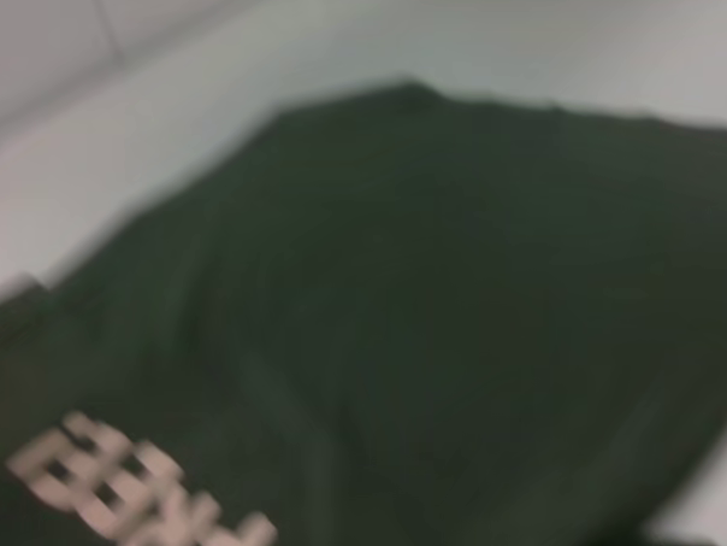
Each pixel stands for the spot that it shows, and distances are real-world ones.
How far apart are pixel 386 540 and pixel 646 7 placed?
0.810m

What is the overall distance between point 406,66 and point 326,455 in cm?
64.3

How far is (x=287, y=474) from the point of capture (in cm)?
41.1

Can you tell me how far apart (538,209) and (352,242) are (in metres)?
0.155

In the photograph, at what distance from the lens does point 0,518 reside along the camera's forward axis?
0.428m

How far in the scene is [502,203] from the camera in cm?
61.1

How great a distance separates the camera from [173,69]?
3.579ft

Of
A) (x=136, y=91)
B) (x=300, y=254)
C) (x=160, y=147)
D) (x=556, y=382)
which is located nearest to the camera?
(x=556, y=382)

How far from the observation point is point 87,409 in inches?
19.38

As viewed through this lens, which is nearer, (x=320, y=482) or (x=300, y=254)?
(x=320, y=482)

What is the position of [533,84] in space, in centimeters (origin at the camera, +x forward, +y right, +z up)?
(80.4, 18.7, 20.6)

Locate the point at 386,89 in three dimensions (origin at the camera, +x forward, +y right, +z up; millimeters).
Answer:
(869, 28, 218)

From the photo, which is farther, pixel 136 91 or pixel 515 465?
pixel 136 91

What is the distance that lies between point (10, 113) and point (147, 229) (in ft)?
1.169

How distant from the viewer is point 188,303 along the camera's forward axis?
0.565 metres

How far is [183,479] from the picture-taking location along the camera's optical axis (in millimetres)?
424

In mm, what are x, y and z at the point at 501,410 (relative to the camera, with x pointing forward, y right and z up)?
(420, 79, -79)

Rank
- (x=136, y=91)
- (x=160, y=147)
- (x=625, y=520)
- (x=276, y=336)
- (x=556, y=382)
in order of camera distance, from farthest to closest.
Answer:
(x=136, y=91) > (x=160, y=147) > (x=276, y=336) > (x=556, y=382) > (x=625, y=520)

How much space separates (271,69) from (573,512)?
0.831 metres

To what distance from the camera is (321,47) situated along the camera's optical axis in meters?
1.082

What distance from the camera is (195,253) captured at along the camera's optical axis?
0.629m

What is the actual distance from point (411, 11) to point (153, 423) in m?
0.858

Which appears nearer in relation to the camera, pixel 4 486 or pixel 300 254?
pixel 4 486
